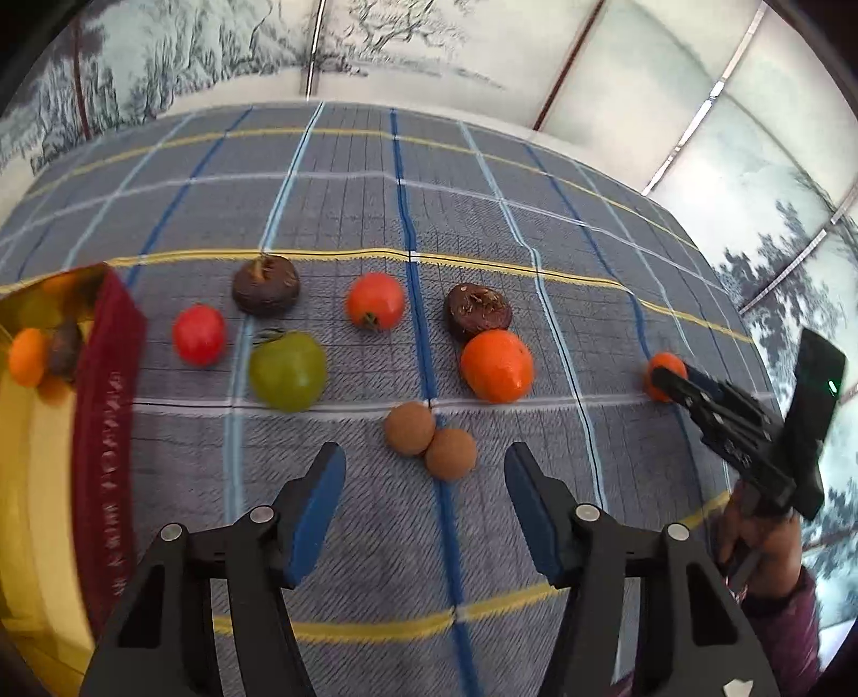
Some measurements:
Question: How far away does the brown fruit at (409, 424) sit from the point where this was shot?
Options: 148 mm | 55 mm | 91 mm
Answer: 148 mm

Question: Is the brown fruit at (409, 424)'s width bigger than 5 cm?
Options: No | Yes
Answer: No

